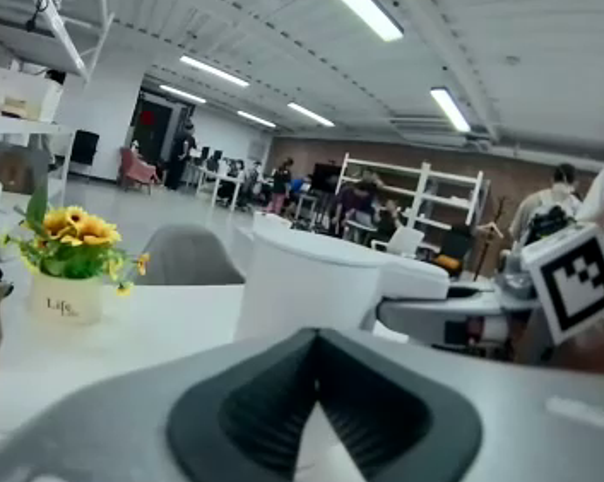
(1) camera to the surface at (450, 45) distance pls
Measure in metres. Just the number.
Solution: 1.77
(2) Looking at this photo, what's the depth of the surface at (426, 103)? Measure in metres. Just the number.
Solution: 3.48
(3) Estimate depth: the surface at (430, 146). Measure in metres. Just the number.
Solution: 4.10
(4) Now determine: the surface at (130, 311) or the surface at (421, 33), which is farther from the camera?
Solution: surface at (421, 33)
(5) In this picture, how far from the camera is the surface at (134, 65)? Measure in metres. Just the number.
Solution: 3.62
